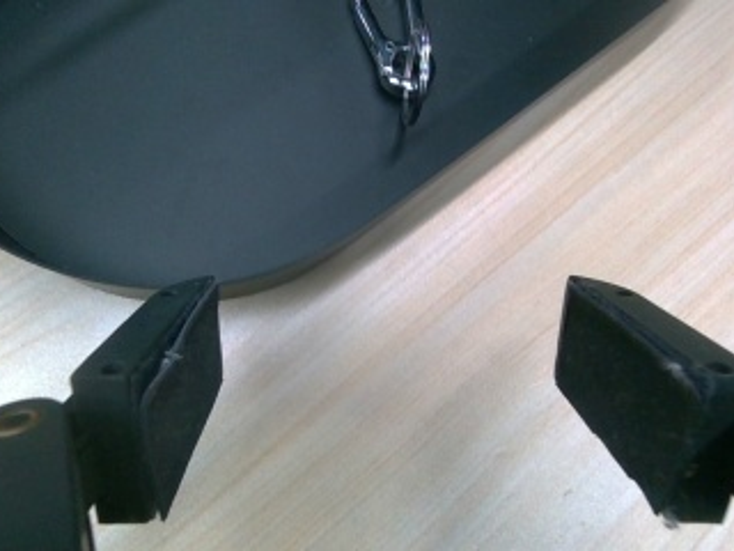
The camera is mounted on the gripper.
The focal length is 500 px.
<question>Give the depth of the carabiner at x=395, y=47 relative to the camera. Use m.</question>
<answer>0.170 m</answer>
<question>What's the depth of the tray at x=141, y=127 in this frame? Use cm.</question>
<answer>14.9 cm</answer>
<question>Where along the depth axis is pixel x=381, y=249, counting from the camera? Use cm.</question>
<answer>15.7 cm</answer>
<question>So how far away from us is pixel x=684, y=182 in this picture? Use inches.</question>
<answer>7.2 in</answer>
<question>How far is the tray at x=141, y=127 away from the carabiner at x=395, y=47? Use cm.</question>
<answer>8.8 cm</answer>
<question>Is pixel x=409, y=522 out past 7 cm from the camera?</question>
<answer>Yes</answer>
